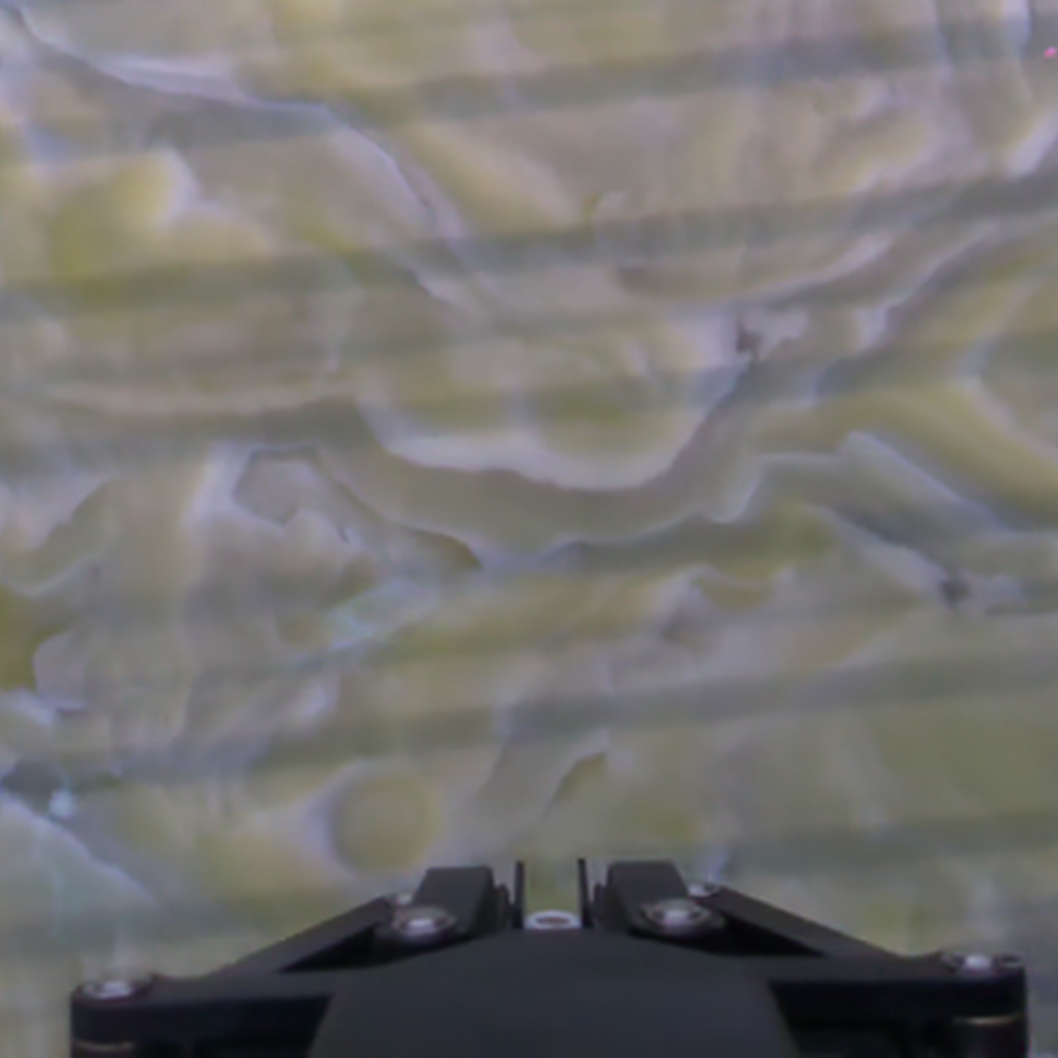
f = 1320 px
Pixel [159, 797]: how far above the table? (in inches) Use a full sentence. Relative to the table, the height of pixel [159, 797] is 0.0 inches.
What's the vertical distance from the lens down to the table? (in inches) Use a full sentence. The camera is 13.1 inches above the table.
